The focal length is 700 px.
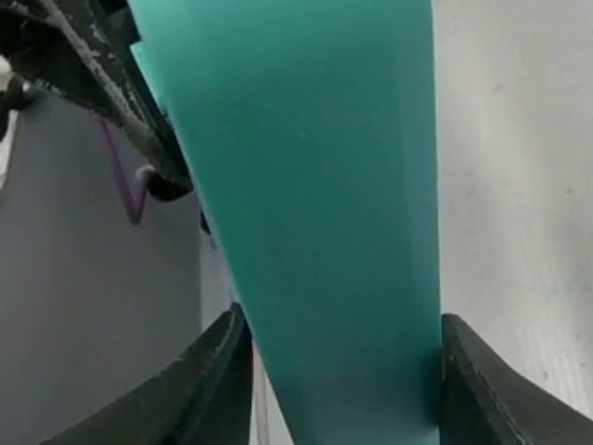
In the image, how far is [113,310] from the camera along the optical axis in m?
0.552

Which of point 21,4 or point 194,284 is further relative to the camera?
point 194,284

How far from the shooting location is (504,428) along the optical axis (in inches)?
3.20

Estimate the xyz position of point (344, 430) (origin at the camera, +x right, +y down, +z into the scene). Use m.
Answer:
(0.008, 0.036, 0.119)

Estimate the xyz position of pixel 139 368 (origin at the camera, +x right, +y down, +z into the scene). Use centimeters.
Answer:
(-11.1, 10.4, 50.0)

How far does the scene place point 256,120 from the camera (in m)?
0.072

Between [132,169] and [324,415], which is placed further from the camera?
[132,169]

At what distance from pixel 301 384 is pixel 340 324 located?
0.049 feet

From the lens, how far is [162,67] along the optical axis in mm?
75

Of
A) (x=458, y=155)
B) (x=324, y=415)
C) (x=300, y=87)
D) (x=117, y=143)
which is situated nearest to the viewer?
(x=300, y=87)

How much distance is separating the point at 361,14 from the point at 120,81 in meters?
0.071

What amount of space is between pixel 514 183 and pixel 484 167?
0.023 m

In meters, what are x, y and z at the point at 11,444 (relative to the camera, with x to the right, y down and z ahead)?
(-0.228, 0.178, 0.566)

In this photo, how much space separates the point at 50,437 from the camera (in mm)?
536

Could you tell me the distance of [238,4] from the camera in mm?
68

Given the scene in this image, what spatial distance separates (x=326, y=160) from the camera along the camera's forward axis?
0.077 metres

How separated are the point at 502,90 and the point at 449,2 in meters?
0.093

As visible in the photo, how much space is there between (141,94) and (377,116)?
6.6 cm

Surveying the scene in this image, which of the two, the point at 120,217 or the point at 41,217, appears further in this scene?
the point at 41,217

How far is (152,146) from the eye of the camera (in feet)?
0.438

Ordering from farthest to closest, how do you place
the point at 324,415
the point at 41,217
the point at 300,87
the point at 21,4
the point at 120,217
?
1. the point at 41,217
2. the point at 120,217
3. the point at 21,4
4. the point at 324,415
5. the point at 300,87

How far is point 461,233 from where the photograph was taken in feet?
1.226
